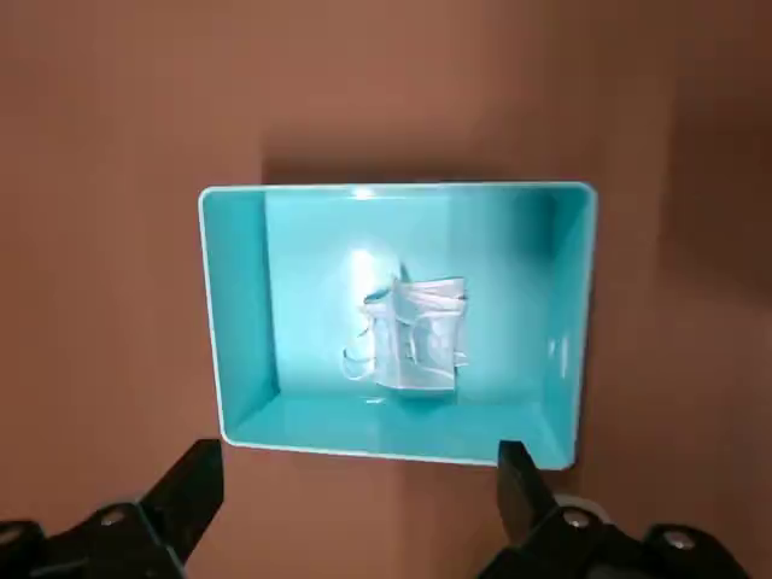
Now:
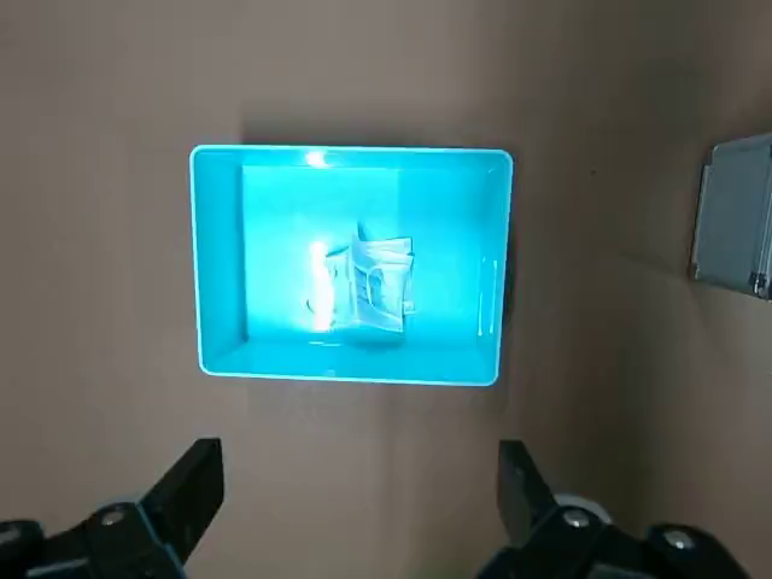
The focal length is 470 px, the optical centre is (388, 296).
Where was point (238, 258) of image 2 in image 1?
[265, 303]
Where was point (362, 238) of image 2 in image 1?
[406, 279]
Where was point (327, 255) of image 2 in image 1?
[366, 299]
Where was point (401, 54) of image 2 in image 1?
[451, 57]
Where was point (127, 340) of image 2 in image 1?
[152, 389]
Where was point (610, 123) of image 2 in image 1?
[728, 132]
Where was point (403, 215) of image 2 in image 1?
[455, 252]
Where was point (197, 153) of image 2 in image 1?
[208, 196]
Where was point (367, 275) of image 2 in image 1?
[411, 328]
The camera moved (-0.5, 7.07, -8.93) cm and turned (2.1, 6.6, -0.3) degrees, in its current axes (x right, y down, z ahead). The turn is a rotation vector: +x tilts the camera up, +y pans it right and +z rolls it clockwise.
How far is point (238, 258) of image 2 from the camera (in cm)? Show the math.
In image 1: (265, 303)
Lens distortion: small
Corrected for the turn = (265, 303) rotated by (-2.1, -6.6, 0.3) degrees = (205, 320)
Disparity in y = 320 - 258 = 62 px
Pixels from centre = 320 - 296 = 24 px
Depth = (focal length * move down - pixels from centre * move ahead) / disparity = (470 * 7.07 - 24 * (-8.93)) / 62 = (3322.9 - (-214.32)) / 62 = 3537.22 / 62 = 57.1 cm
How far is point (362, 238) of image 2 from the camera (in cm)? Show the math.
In image 1: (406, 279)
Lens distortion: small
Corrected for the turn = (406, 279) rotated by (-2.1, -6.6, 0.3) degrees = (352, 296)
Disparity in y = 296 - 238 = 58 px
Pixels from centre = 296 - 296 = 0 px
Depth = (focal length * move down - pixels from centre * move ahead) / disparity = (470 * 7.07 - 0 * (-8.93)) / 58 = (3322.9 - 0) / 58 = 3322.9 / 58 = 57.3 cm
